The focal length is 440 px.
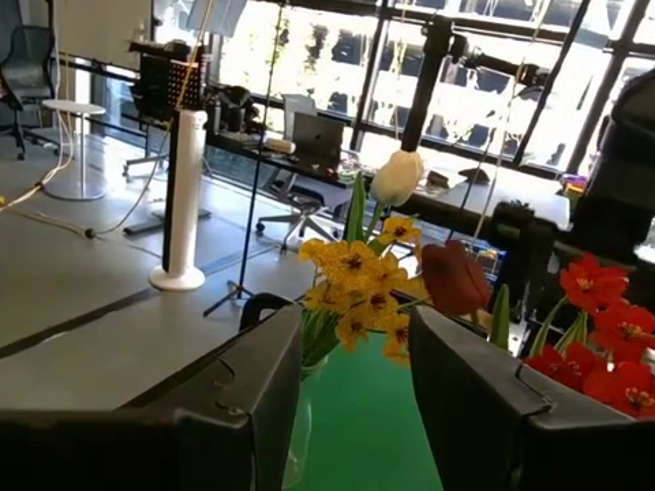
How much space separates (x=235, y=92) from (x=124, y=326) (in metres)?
1.678

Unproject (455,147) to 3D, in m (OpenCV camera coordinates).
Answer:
(0.968, -0.743, 3.396)

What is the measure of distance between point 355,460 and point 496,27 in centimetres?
348.3

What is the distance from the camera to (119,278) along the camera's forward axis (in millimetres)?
2479

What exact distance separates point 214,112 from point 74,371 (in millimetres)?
1473

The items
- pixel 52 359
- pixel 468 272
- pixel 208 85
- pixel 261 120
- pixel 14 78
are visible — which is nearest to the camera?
pixel 468 272

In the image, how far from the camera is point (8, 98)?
377.8 centimetres

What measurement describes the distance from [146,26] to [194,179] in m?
2.332

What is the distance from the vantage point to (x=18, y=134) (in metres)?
4.091

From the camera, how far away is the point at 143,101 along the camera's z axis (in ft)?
8.337

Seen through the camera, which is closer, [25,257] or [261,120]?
[25,257]

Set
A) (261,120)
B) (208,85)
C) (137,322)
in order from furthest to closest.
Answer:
(261,120) > (208,85) > (137,322)

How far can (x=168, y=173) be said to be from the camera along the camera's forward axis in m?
2.335

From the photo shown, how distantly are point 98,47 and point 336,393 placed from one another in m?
4.508

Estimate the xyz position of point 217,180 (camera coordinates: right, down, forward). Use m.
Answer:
(-1.057, -0.620, 4.218)

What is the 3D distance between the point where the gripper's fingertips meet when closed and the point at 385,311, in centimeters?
18.6

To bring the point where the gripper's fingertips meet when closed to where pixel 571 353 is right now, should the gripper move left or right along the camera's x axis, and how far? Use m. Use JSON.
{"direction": "right", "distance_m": 0.126}

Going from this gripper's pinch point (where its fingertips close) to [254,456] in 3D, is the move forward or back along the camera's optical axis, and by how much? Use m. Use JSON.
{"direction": "back", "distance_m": 0.050}

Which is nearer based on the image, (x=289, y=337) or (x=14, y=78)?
(x=289, y=337)

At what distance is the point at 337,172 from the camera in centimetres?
226.6

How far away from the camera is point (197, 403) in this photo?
0.196 feet

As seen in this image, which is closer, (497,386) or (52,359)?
(497,386)

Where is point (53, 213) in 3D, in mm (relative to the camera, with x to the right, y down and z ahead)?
(-1963, -230, 3100)

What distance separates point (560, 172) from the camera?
315.9 centimetres

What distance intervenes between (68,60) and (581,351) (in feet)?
16.537

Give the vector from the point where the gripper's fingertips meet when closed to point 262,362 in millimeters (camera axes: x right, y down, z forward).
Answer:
(-18, -1, -36)

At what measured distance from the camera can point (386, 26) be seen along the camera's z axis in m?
3.410
